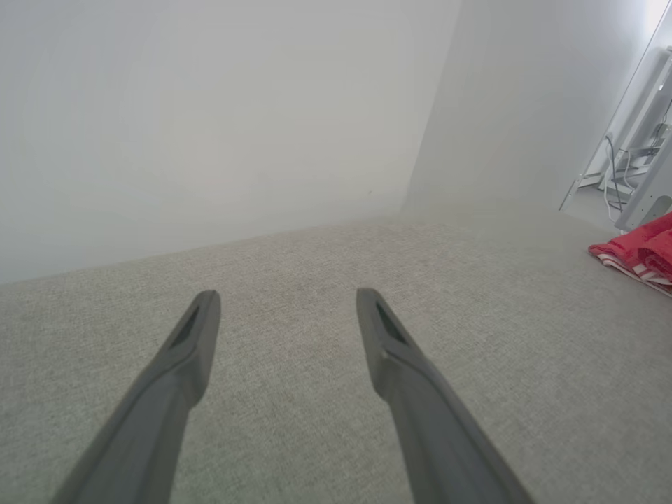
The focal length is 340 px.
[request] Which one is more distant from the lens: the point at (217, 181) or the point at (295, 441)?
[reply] The point at (217, 181).
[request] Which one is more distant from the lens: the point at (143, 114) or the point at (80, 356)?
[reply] The point at (143, 114).
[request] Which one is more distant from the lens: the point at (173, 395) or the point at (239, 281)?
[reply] The point at (239, 281).
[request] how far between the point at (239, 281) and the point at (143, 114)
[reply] Approx. 9.2 inches.
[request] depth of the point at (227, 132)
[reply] Approx. 16.4 inches.
